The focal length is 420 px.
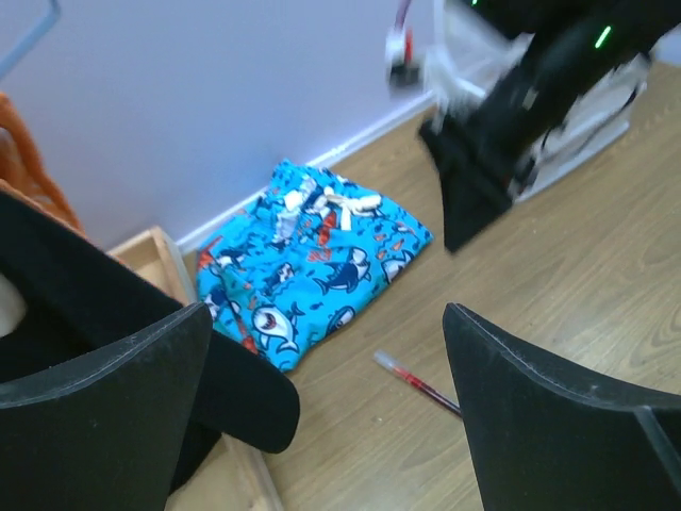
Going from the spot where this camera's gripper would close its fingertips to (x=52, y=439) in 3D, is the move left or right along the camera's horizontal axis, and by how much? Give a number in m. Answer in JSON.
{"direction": "left", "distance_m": 0.043}

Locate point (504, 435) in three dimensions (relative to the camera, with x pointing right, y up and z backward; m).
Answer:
(0.037, -0.040, -0.095)

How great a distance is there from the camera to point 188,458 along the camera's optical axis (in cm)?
44.6

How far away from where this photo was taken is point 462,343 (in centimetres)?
12.8

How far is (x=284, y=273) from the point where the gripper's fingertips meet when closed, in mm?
437

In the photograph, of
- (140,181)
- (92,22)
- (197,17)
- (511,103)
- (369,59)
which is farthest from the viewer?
(369,59)

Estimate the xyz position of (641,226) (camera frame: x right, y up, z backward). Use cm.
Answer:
(38.3, 4.4, -53.0)

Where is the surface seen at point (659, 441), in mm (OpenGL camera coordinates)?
(38, -22, -49)

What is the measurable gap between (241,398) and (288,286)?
9.61 inches

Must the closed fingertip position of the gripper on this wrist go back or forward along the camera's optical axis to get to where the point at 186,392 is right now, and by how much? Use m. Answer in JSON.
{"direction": "back", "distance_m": 0.021}

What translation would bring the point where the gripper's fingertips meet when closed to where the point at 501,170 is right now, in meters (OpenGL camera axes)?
(0.130, 0.089, -0.175)

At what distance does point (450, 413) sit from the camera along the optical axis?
45.0cm

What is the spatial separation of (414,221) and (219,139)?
1.062ft

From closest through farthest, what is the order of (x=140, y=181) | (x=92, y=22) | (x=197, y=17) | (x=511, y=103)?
(x=511, y=103), (x=92, y=22), (x=197, y=17), (x=140, y=181)

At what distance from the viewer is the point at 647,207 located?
54.4 centimetres

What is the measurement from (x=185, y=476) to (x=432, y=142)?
0.43 m

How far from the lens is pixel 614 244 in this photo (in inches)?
20.61

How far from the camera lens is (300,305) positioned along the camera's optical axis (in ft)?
1.74

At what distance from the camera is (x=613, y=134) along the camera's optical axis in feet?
2.02

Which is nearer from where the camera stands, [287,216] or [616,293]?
[616,293]

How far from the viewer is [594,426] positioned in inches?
2.40

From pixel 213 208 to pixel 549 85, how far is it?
0.56m

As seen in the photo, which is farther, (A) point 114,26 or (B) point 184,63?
(B) point 184,63

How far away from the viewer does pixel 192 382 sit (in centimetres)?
13.3

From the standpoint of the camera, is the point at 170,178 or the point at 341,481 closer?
the point at 341,481

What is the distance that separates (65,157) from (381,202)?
433 mm

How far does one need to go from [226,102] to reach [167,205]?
0.620ft
